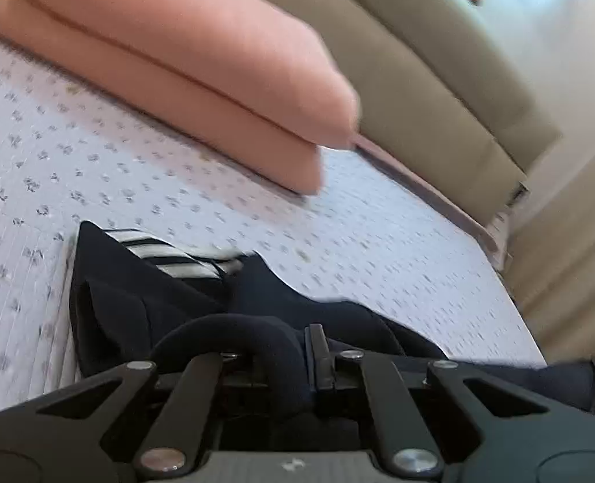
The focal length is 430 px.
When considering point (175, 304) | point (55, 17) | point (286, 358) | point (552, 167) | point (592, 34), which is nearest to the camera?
point (286, 358)

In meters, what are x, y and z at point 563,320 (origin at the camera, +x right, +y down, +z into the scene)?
(1.197, 0.368, 1.629)

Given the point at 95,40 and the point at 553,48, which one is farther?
the point at 553,48

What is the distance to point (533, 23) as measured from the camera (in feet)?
4.50

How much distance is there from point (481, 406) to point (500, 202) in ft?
5.86

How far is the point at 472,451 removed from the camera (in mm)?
66

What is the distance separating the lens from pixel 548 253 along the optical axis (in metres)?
1.80

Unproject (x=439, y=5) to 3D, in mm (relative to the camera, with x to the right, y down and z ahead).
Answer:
(446, -728, 1128)

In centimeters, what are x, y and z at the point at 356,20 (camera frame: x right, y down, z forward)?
(17.1, -63.1, 109.9)

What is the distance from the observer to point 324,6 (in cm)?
105.1

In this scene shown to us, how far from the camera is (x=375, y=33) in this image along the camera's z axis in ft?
3.73

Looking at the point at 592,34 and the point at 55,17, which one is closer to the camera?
the point at 55,17

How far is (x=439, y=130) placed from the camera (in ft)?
4.51

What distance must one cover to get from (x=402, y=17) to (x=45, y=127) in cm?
108.4

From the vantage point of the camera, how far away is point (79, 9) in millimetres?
459

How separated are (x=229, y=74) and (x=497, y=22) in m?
1.29

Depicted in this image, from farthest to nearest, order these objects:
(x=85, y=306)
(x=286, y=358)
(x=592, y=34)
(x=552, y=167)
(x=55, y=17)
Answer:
(x=552, y=167) > (x=592, y=34) > (x=55, y=17) > (x=85, y=306) > (x=286, y=358)

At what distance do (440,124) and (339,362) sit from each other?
4.642 ft

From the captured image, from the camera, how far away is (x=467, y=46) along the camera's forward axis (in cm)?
123.7

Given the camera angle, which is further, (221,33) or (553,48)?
(553,48)

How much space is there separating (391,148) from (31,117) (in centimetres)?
113.3

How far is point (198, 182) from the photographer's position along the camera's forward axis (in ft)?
1.86

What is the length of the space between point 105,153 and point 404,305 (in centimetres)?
53.1
